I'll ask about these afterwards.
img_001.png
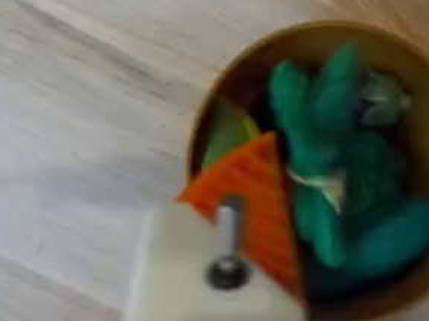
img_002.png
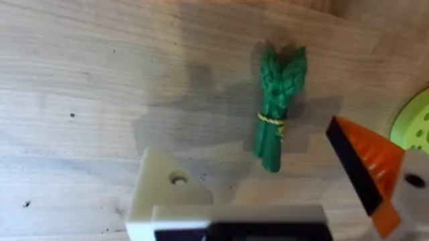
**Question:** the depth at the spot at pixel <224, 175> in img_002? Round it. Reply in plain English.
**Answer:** In camera coordinates, the spot at pixel <224, 175> in img_002 has a depth of 22 cm.

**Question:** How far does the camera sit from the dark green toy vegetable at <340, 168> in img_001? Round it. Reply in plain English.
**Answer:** The scene depth at the dark green toy vegetable at <340, 168> in img_001 is 28 cm.

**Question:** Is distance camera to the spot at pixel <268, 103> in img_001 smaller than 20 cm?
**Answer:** No

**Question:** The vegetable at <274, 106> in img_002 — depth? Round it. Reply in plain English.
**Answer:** Measured from the camera, the vegetable at <274, 106> in img_002 is 18 cm away.

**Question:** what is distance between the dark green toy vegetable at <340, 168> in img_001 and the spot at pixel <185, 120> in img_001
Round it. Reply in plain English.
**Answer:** The dark green toy vegetable at <340, 168> in img_001 and the spot at pixel <185, 120> in img_001 are 11 cm apart.

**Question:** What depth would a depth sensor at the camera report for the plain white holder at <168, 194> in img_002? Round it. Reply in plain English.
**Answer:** The distance from the camera to the plain white holder at <168, 194> in img_002 is 11 cm.

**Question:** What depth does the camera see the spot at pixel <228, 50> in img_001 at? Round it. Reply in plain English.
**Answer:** The range from the camera to the spot at pixel <228, 50> in img_001 is 36 cm.

